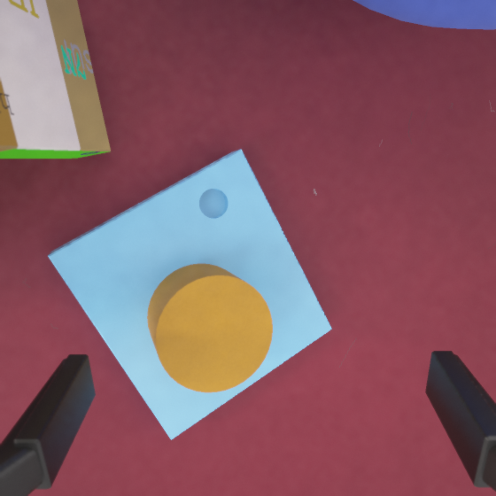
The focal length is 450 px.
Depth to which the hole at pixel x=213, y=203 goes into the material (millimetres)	4 mm
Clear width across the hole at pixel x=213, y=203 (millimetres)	11 mm
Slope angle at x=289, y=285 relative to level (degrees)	0 deg
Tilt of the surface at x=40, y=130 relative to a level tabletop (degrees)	64 deg
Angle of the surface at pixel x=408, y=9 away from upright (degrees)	10 deg
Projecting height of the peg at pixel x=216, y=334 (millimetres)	25 mm
